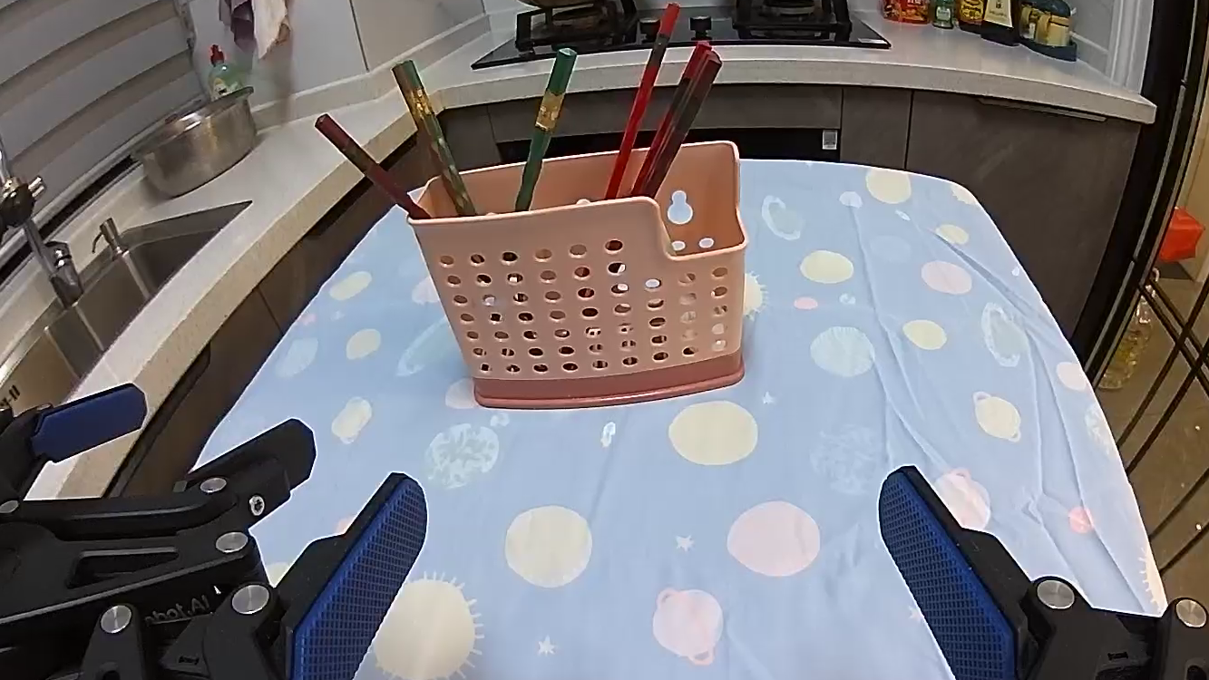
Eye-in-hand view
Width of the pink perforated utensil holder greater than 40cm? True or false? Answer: False
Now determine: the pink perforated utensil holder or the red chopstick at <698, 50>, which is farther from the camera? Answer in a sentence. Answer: That's the pink perforated utensil holder.
